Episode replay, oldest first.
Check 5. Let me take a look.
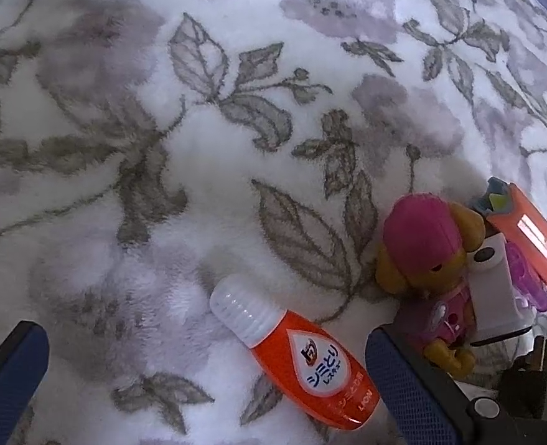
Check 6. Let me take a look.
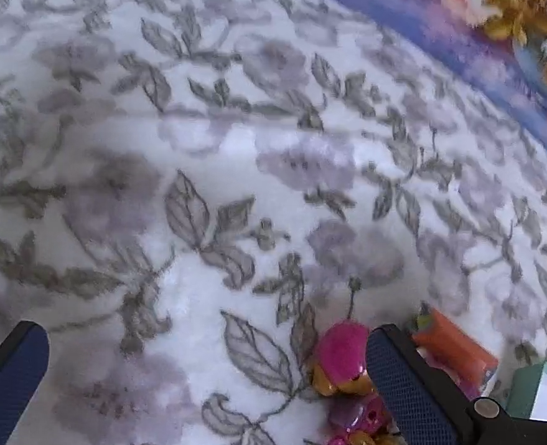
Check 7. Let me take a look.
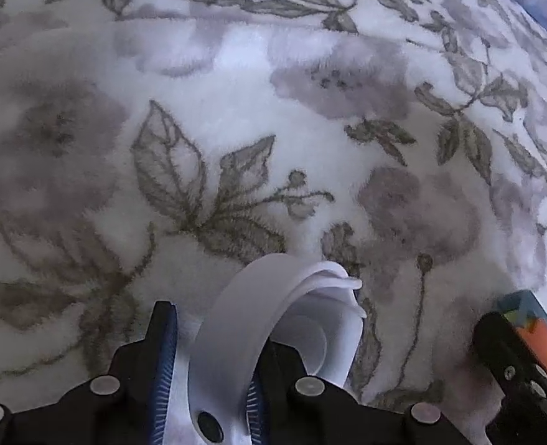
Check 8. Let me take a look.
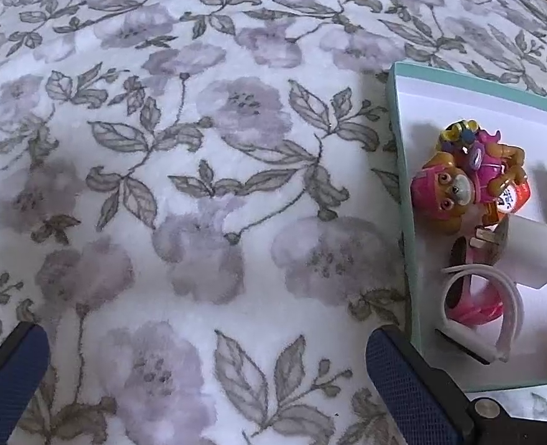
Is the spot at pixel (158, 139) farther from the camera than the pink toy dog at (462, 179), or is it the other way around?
spot at pixel (158, 139)
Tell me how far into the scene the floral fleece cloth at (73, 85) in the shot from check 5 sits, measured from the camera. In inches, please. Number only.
5
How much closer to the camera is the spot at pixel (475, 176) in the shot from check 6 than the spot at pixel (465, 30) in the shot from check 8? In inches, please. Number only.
2
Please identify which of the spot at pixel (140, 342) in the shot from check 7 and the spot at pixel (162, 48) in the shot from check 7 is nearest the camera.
spot at pixel (140, 342) in the shot from check 7
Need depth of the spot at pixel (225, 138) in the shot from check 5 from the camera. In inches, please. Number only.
6
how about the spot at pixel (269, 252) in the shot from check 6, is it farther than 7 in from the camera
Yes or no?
yes
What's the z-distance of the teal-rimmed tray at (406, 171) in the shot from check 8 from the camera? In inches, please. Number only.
9
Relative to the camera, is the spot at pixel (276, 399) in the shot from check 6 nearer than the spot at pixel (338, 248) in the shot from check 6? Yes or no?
yes
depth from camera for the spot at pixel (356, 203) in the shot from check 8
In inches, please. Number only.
10
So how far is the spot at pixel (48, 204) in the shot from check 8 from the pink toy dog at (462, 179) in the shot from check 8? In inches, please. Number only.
10
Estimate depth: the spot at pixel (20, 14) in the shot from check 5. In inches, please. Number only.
5
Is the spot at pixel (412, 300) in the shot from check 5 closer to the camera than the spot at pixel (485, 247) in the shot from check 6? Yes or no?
yes
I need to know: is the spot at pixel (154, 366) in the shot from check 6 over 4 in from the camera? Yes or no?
yes
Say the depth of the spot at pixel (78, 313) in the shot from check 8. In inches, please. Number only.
8
